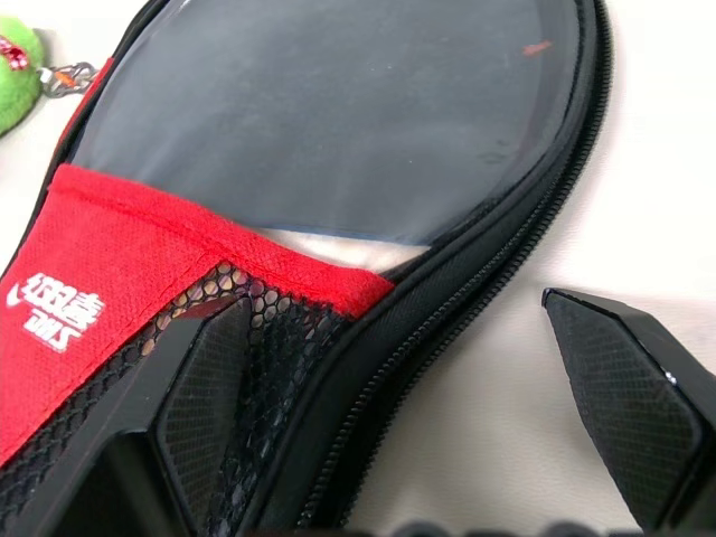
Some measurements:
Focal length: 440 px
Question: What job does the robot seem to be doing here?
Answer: It seems to be handling a zippered case, perhaps to open or close it or to move what it holds.

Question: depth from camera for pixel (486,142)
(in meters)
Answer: 0.110

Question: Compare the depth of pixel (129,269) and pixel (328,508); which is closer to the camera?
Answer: pixel (328,508)

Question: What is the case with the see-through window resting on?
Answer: The case is resting on a pale, whitish surface.

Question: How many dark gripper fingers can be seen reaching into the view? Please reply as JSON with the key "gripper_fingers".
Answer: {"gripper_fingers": 2}

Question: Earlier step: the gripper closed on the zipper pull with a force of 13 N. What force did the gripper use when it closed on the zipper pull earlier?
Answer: The gripper used a force of 13 N.

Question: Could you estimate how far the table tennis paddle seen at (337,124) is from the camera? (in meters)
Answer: 0.129

